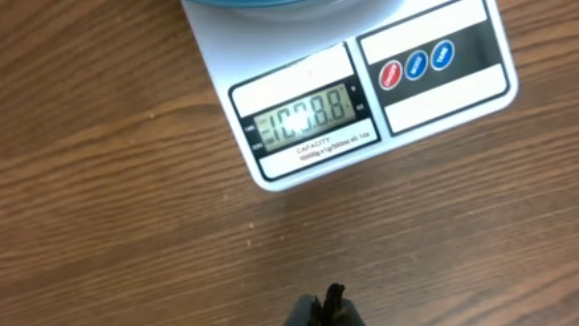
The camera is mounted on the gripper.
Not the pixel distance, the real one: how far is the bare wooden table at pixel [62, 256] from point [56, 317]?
They're about 1.6 in apart.
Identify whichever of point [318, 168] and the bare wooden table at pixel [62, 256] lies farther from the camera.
The bare wooden table at pixel [62, 256] sits farther back.
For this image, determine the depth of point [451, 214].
It's roughly 9.5 in from the lens.
